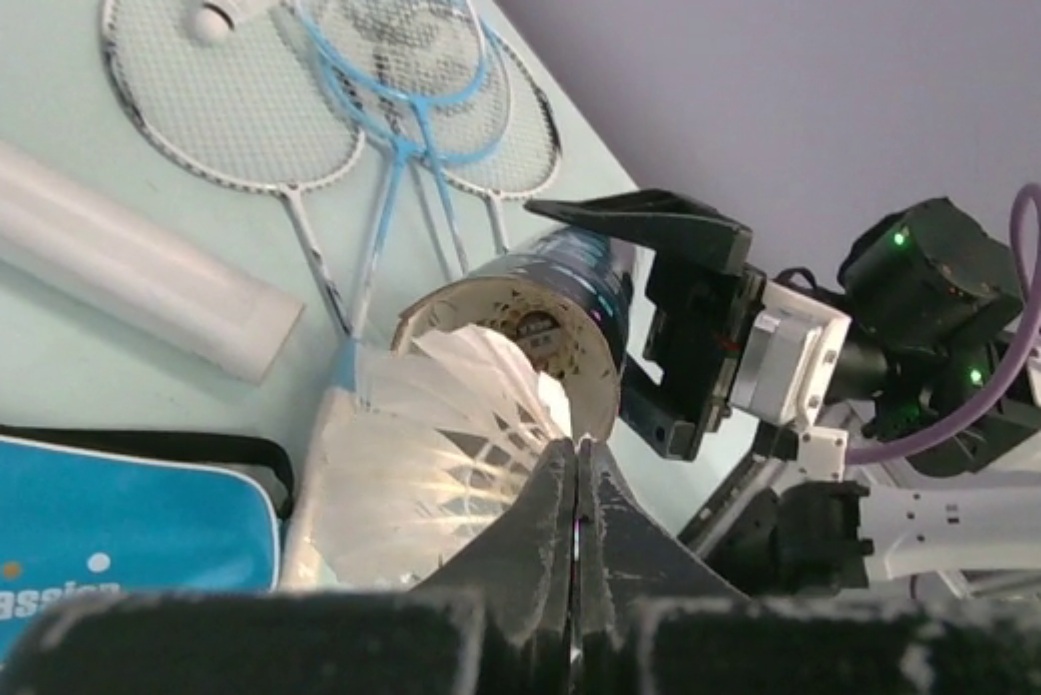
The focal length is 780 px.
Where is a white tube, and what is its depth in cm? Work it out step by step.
Location: (9, 207)
Edges: (74, 297), (123, 207)
Size in pixels = √((123 - 74)² + (297 - 207)²) = 102 px
Physical size ≈ 6.2 cm
Distance = focal length × physical size / size in pixels = 780 × 6.2 / 102 = 47.4 cm
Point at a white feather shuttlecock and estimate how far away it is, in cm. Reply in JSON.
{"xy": [481, 389], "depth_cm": 16.4}
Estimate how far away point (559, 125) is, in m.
0.859
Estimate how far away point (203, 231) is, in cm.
56.9
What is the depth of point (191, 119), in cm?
60.1
